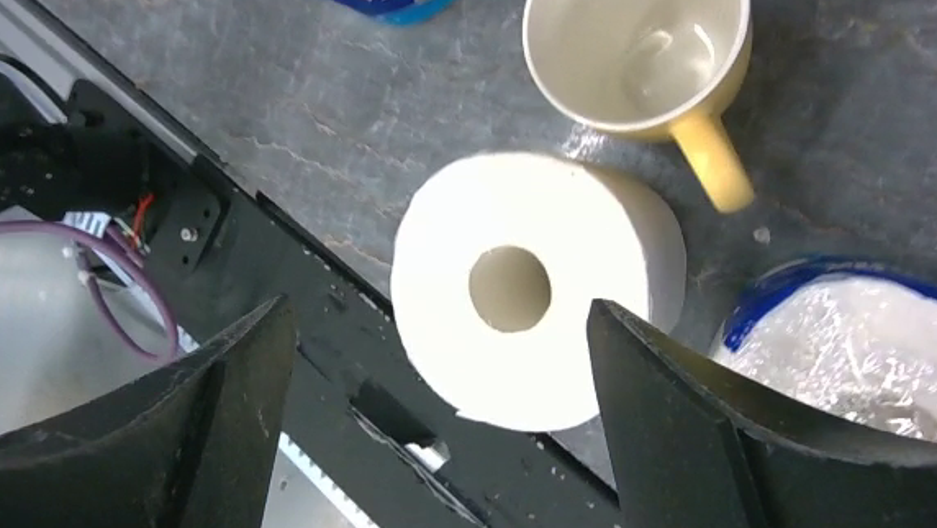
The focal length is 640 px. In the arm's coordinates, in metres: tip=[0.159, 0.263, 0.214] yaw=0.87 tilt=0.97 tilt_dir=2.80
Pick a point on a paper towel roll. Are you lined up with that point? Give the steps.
Paper towel roll: pixel (511, 238)
Spot straight below the gripper: (570, 281)
Gap right in the image ≈ -0.024 m
Gap up in the image ≈ 0.016 m
Image right, in the arm's axes = (cos(yaw), sin(yaw)) = (cos(0.87), sin(0.87)) = (0.645, 0.764)
Image up, in the arm's axes = (-sin(yaw), cos(yaw)) = (-0.764, 0.645)
Move = gap right × image right + gap up × image up = -0.024 × (0.645, 0.764) + 0.016 × (-0.764, 0.645) = (-0.028, -0.008) m
Target = tip + move = (0.159, 0.263) + (-0.028, -0.008) = (0.131, 0.255) m
Distance to move = √((-0.028)² + (-0.008)²) = 0.029 m
Lined up (within 0.02 m)? 0.029 ≥ 0.02, so no
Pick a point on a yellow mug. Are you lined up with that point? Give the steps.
Yellow mug: pixel (636, 25)
Spot straight below the gripper: (570, 281)
Gap right in the image ≈ 0.009 m
Gap up in the image ≈ 0.120 m
Image right, in the arm's axes = (cos(yaw), sin(yaw)) = (cos(0.87), sin(0.87)) = (0.645, 0.764)
Image up, in the arm's axes = (-sin(yaw), cos(yaw)) = (-0.764, 0.645)
Move = gap right × image right + gap up × image up = 0.009 × (0.645, 0.764) + 0.120 × (-0.764, 0.645) = (-0.086, 0.084) m
Target = tip + move = (0.159, 0.263) + (-0.086, 0.084) = (0.073, 0.347) m
Distance to move = √((-0.086)² + 0.084²) = 0.120 m
Lined up (within 0.02 m)? 0.120 ≥ 0.02, so no
